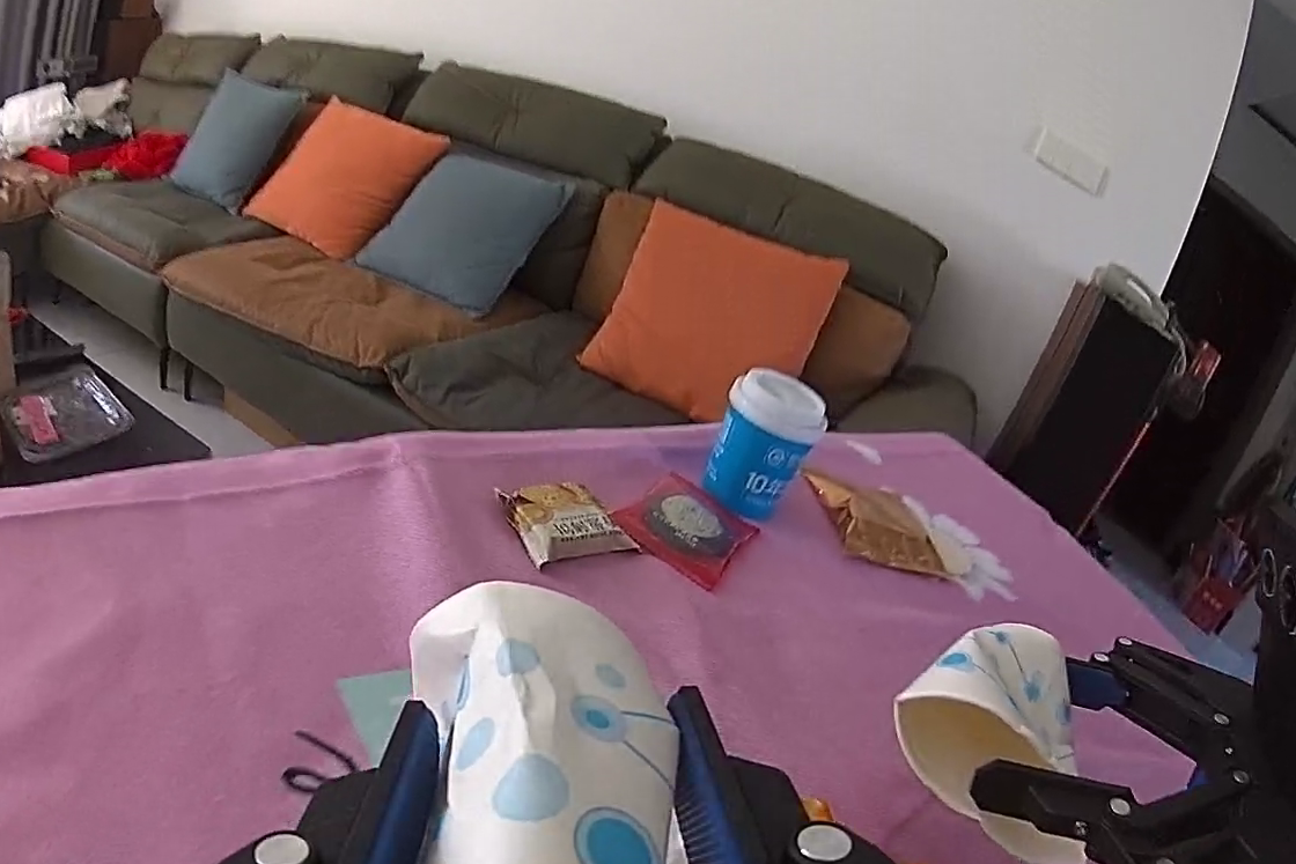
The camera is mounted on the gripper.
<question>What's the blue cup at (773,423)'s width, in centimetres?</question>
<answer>4.9 centimetres wide.</answer>
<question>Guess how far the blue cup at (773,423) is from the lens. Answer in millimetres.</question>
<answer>362 millimetres.</answer>
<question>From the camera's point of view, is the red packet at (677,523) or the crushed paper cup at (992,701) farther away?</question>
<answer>The red packet is further away.</answer>
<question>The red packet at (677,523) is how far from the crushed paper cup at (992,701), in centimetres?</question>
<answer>It's about 20.8 centimetres.</answer>
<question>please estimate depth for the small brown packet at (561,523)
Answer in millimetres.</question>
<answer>Its depth is about 325 millimetres.</answer>
